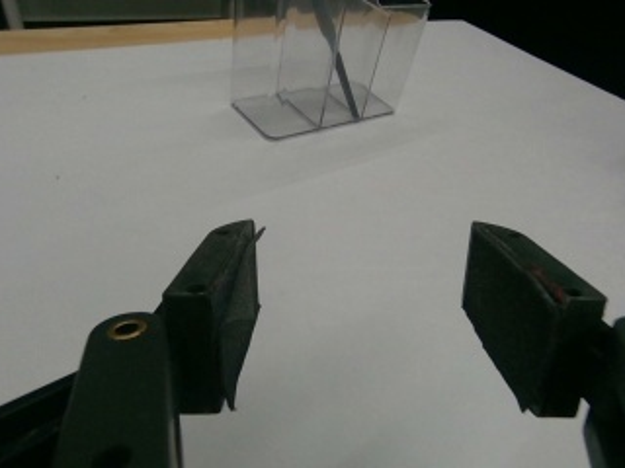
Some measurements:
Compare pixel (241, 28) with pixel (176, 24): which one is closer to the camera?
=> Pixel (241, 28).
Tell me the distance from the camera to pixel (20, 416).
=> ~6.1 centimeters.
Which is farther away in this picture, pixel (88, 123) or pixel (618, 145)?
=> Pixel (618, 145).
